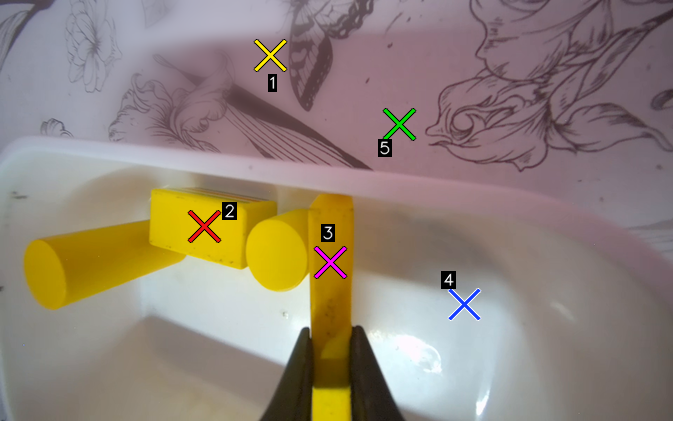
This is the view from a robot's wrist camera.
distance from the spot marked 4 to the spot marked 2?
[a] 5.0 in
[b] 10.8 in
a
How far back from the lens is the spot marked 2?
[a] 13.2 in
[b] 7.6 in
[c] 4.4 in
c
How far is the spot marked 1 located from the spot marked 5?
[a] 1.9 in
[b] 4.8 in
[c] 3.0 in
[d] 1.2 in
c
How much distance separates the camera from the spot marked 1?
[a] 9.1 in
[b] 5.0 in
b
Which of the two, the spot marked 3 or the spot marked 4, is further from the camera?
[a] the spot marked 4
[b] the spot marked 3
a
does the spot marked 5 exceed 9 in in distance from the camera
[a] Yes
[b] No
b
